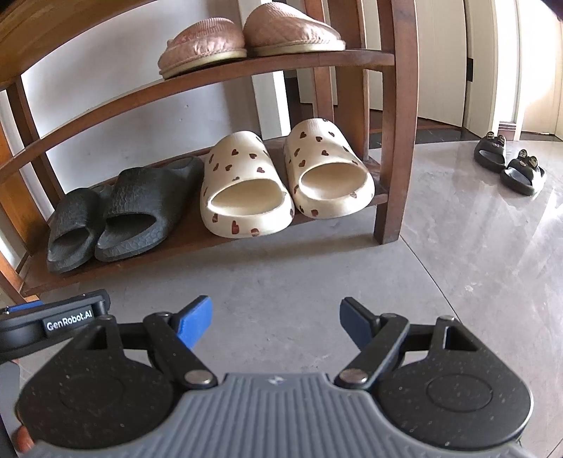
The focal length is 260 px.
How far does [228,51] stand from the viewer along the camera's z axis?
8.98 inches

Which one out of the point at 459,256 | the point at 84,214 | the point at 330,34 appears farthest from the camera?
the point at 459,256

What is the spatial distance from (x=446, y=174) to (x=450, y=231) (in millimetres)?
291

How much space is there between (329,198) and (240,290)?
0.694ft

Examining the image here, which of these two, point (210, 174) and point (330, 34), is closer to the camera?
point (330, 34)

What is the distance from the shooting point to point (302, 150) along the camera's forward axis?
35.8cm

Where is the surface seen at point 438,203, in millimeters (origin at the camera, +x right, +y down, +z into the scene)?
(398, -100, 565)

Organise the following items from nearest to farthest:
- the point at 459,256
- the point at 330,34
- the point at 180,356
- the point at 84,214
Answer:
the point at 180,356 < the point at 330,34 < the point at 84,214 < the point at 459,256

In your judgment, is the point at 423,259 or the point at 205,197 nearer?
the point at 205,197

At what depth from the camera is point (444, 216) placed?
526mm

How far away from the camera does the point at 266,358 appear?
13.47 inches

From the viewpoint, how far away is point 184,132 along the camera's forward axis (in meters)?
0.596

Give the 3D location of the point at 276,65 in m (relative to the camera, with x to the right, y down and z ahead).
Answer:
(-0.004, -0.190, 0.233)

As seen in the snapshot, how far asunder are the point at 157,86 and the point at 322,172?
0.805 ft

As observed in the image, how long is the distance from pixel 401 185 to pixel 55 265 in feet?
1.829

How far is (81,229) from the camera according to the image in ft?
1.072

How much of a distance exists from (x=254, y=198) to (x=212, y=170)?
76mm

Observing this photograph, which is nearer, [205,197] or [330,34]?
[330,34]

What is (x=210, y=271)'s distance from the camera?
470 millimetres

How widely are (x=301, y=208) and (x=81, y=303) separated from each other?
288 mm

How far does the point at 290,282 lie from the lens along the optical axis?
43.7cm

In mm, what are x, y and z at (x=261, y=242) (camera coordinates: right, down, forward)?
(-36, -2, 516)

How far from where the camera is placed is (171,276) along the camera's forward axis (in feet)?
1.539
